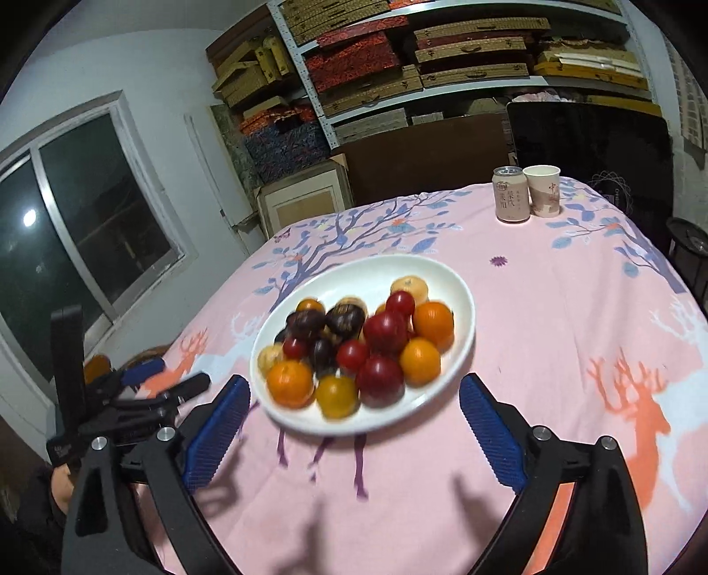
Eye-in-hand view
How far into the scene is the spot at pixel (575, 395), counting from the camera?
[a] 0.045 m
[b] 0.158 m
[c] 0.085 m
[b] 0.158 m
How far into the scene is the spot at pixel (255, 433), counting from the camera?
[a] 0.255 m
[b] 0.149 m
[a] 0.255 m
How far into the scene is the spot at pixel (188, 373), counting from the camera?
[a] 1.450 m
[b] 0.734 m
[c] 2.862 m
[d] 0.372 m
[d] 0.372 m
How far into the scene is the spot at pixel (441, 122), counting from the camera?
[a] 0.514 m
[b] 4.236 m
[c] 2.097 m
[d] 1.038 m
[d] 1.038 m
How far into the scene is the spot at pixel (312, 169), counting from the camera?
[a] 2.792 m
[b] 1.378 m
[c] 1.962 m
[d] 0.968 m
[b] 1.378 m
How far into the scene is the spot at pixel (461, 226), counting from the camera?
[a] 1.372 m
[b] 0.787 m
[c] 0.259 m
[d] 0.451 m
[d] 0.451 m
